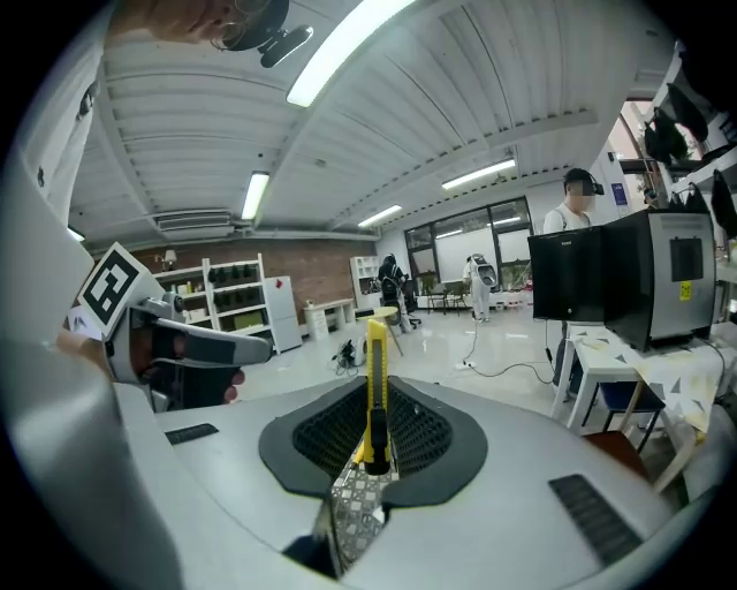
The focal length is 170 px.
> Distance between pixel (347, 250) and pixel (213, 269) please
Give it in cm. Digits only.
346.7
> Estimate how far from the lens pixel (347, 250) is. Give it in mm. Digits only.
5090
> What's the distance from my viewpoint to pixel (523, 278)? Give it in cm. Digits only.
316.8
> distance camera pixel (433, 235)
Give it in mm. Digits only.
4723
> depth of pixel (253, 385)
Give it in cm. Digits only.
197.5
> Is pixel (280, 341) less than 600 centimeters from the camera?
yes
